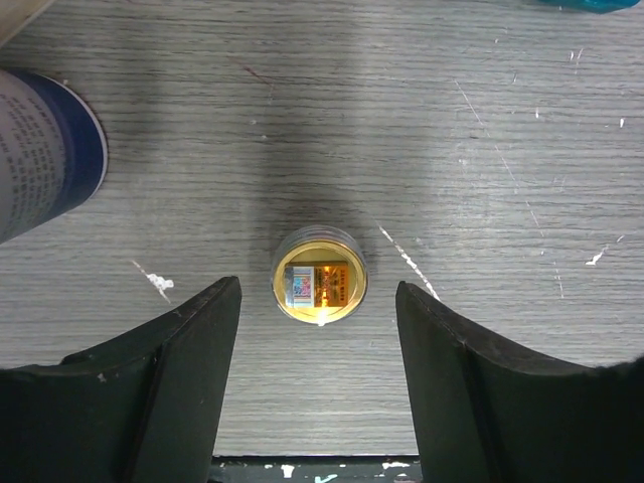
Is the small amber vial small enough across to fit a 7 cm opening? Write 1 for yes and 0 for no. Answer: 1
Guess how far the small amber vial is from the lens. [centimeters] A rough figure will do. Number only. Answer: 15
